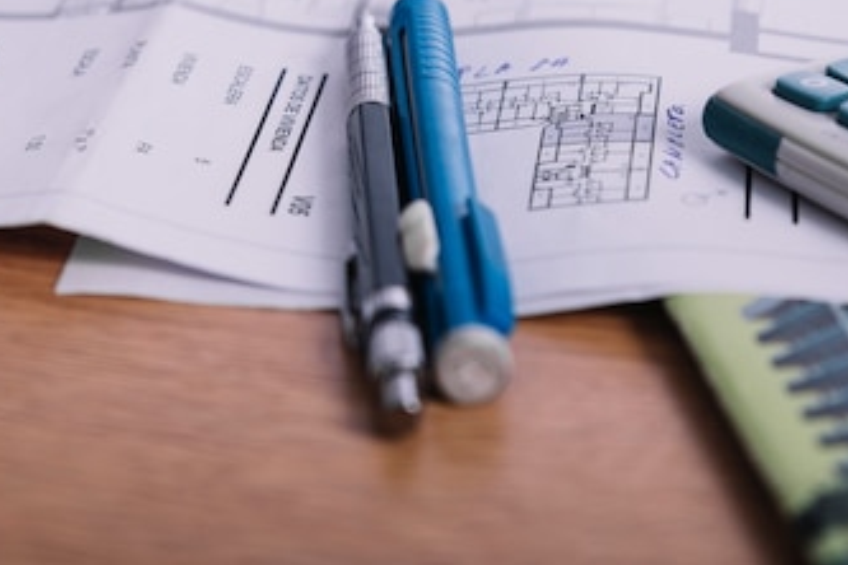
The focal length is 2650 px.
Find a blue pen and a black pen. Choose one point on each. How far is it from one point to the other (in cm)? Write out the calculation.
Blue pen: at (449, 209), depth ~ 52.1 cm
Black pen: at (380, 237), depth ~ 51.6 cm
Difference across the image ~ 1.4 cm
Depth difference = 52.1 - 51.6 = 0.5 cm
Straight-line distance = sqrt(difference across the image**2 + depth difference**2) = sqrt(1.4**2 + 0.5**2) = 1.5 cm
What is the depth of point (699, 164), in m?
0.555
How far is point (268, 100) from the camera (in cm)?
59.1
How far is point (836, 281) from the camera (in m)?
0.518
